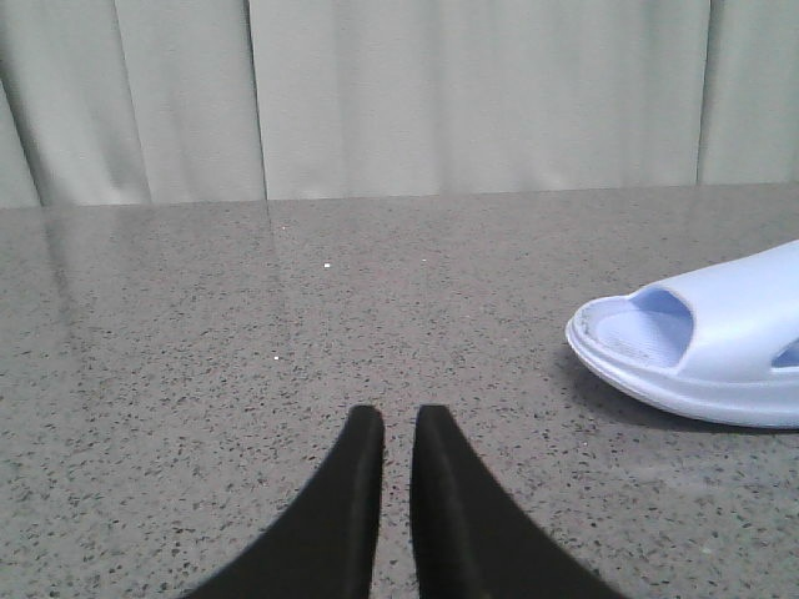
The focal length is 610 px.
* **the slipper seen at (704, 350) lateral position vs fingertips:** right 12.7 centimeters
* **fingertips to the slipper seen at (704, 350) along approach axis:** 12.8 centimeters
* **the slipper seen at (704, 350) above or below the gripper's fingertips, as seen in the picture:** above
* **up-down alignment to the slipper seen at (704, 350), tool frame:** down 4.6 centimeters
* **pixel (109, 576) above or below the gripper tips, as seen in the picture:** below
